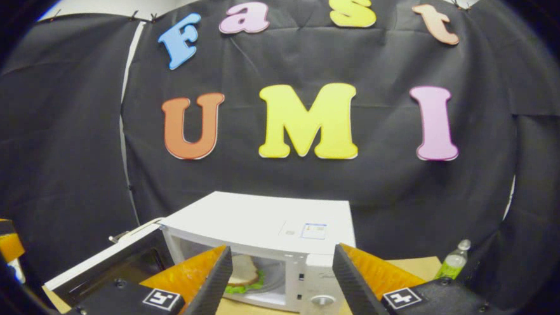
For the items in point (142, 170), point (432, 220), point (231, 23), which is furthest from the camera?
point (142, 170)

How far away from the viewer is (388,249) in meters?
0.614

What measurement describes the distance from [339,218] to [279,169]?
13.77 inches

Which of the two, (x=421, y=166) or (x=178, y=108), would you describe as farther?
(x=178, y=108)

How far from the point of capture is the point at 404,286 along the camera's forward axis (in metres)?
0.070

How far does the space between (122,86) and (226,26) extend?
2.256 ft

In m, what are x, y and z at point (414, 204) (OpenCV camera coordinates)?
(0.476, 0.180, 0.584)

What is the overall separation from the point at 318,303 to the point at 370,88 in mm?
726

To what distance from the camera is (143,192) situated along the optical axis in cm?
90.1

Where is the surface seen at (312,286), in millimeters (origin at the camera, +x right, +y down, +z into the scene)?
(56, 240, 270)

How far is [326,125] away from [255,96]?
291 millimetres

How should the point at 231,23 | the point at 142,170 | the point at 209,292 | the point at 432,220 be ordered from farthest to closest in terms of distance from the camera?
the point at 142,170
the point at 231,23
the point at 432,220
the point at 209,292

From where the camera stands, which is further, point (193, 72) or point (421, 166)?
point (193, 72)

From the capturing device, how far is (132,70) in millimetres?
844

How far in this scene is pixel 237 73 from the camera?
750 millimetres

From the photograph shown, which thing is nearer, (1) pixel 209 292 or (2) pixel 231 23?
(1) pixel 209 292

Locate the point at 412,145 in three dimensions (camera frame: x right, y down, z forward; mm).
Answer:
(450, -53, 585)

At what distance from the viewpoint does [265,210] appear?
1.582 ft

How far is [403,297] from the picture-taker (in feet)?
0.190

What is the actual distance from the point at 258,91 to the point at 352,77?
0.355 metres

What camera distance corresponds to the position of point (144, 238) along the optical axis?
1.034ft

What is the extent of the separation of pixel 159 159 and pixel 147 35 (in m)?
0.906

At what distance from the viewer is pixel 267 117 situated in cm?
73.6
